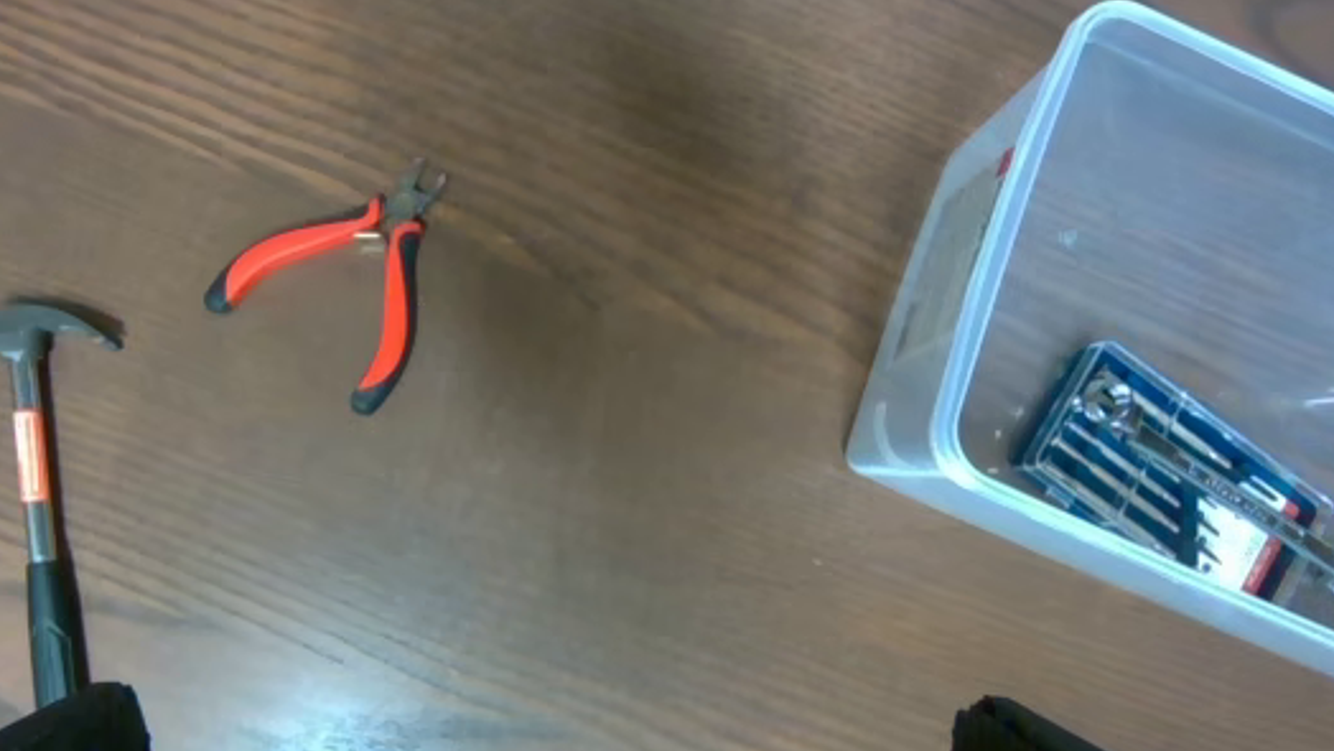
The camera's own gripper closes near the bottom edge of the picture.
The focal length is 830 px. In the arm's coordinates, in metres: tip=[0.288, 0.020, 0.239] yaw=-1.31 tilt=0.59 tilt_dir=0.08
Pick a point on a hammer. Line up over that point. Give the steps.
Hammer: at (14, 332)
Going straight down, the gripper lands at: (476, 598)
Gap right in the picture: about -0.185 m
Gap up in the picture: about 0.103 m
Picture right, in the arm's axes = (cos(yaw), sin(yaw)) = (cos(-1.31), sin(-1.31)) = (0.258, -0.966)
Picture up, in the arm's axes = (-sin(yaw), cos(yaw)) = (0.966, 0.258)
Move = gap right * picture right + gap up * picture up = -0.185 * (0.258, -0.966) + 0.103 * (0.966, 0.258) = (0.052, 0.205) m
New position = tip + move = (0.288, 0.020) + (0.052, 0.205) = (0.340, 0.225) m
Distance to move = sqrt(0.052^2 + 0.205^2) = 0.211 m
Lined up to begin with (within 0.02 m)? 0.211 >= 0.02, so no
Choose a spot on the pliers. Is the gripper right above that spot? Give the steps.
Pliers: at (390, 215)
Going straight down, the gripper lands at: (476, 598)
Gap right in the picture: about -0.040 m
Gap up in the picture: about 0.161 m
Picture right, in the arm's axes = (cos(yaw), sin(yaw)) = (cos(-1.31), sin(-1.31)) = (0.258, -0.966)
Picture up, in the arm's axes = (-sin(yaw), cos(yaw)) = (0.966, 0.258)
Move = gap right * picture right + gap up * picture up = -0.040 * (0.258, -0.966) + 0.161 * (0.966, 0.258) = (0.145, 0.080) m
New position = tip + move = (0.288, 0.020) + (0.145, 0.080) = (0.433, 0.100) m
Distance to move = sqrt(0.145^2 + 0.080^2) = 0.166 m
Lined up (within 0.02 m)? 0.166 >= 0.02, so no
